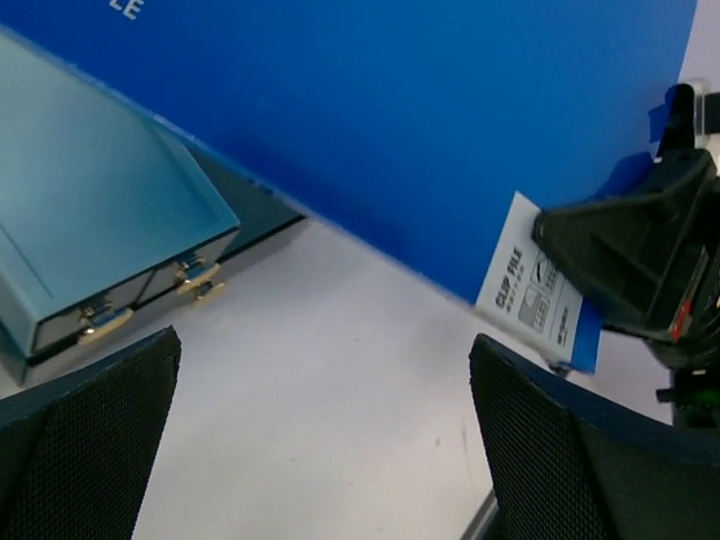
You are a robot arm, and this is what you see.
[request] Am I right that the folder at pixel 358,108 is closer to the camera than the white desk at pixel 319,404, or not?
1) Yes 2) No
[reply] 1)
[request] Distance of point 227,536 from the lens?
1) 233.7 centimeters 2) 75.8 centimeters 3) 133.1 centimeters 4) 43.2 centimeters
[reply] 4)
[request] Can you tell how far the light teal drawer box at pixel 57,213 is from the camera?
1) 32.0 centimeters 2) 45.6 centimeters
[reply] 1)
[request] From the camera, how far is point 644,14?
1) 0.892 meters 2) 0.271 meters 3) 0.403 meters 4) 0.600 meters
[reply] 2)
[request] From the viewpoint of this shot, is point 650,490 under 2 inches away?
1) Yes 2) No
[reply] 2)
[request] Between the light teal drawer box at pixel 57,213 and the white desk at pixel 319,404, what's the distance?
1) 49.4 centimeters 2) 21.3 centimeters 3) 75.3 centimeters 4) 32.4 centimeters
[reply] 4)
